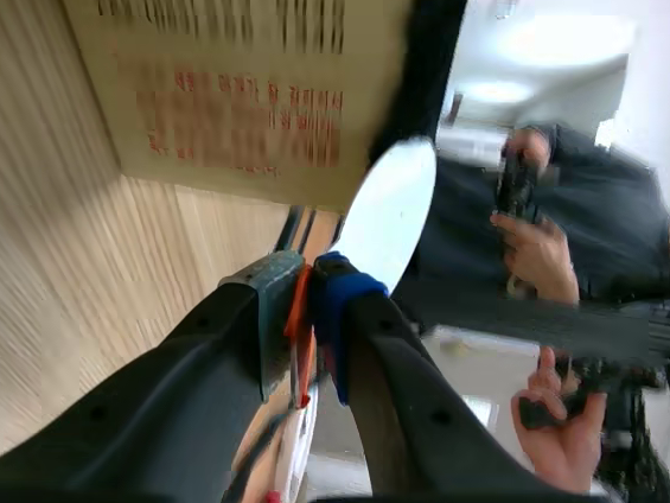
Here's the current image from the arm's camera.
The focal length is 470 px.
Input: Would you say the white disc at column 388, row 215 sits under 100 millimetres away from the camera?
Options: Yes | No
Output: No
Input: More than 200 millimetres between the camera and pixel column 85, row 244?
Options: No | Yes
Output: No
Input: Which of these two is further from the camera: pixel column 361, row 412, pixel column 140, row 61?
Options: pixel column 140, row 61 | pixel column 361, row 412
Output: pixel column 140, row 61
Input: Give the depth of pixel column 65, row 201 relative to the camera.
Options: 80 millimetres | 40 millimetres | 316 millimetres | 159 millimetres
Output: 159 millimetres
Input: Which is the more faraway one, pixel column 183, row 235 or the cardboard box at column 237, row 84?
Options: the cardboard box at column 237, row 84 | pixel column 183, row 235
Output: pixel column 183, row 235
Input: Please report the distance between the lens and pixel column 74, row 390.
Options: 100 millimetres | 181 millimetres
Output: 181 millimetres
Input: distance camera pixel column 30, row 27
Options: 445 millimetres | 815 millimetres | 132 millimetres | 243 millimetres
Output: 132 millimetres
